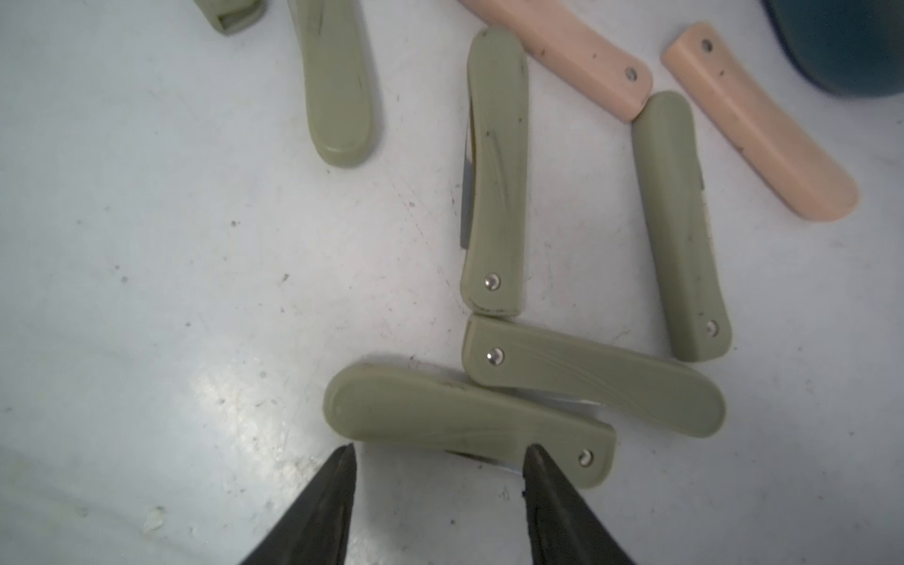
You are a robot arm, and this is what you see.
[request] If the jaws kept going straight ahead, would they pass within 40 mm of the shiny metal rivet at pixel x=494, y=356? (Y/N)
[reply] Y
[request] i need the depth for the shiny metal rivet at pixel x=494, y=356
Use a full sentence.
[reply] Seen from the camera, the shiny metal rivet at pixel x=494, y=356 lies at a depth of 108 mm.
